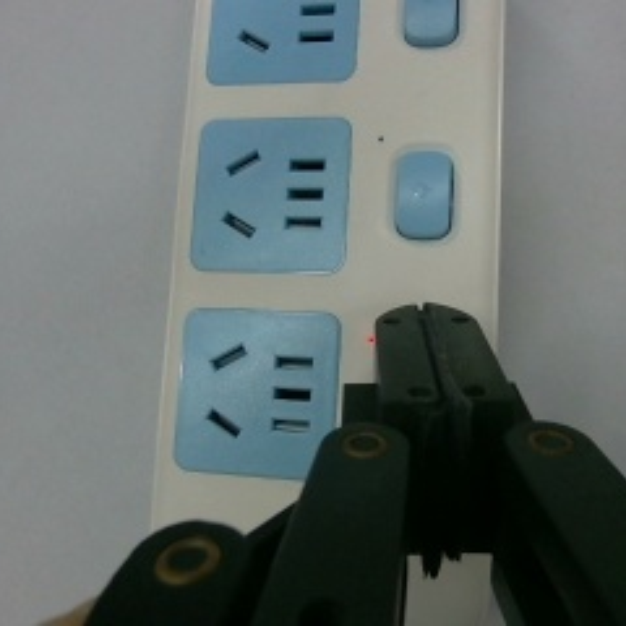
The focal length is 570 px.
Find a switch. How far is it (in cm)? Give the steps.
Position in the image: (423, 173)
Edge pixels: (423, 152), (423, 238)
Apparent size = 238 − 152 = 86 px
Real size ≈ 1.8 cm
Distance = focal length × real size ÷ apparent size = 570 × 1.8 ÷ 86 = 11.9 cm
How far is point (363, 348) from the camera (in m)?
0.116
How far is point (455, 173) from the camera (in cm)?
11.7
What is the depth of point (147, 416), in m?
0.153
